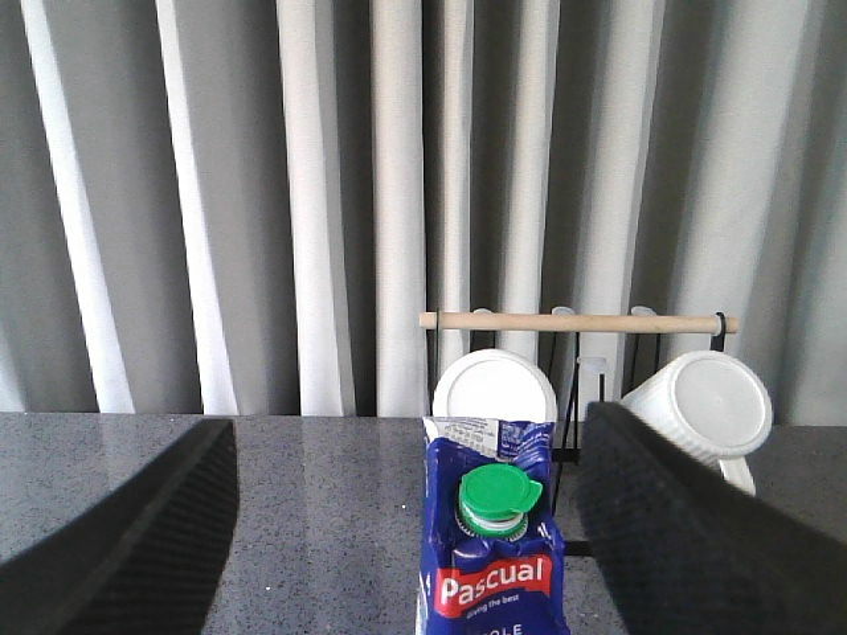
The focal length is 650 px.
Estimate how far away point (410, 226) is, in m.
0.604
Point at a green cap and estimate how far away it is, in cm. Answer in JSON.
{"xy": [498, 492], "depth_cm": 27.8}
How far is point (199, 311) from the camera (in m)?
0.669
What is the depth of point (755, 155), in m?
0.585
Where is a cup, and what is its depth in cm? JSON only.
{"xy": [704, 402], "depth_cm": 44.8}
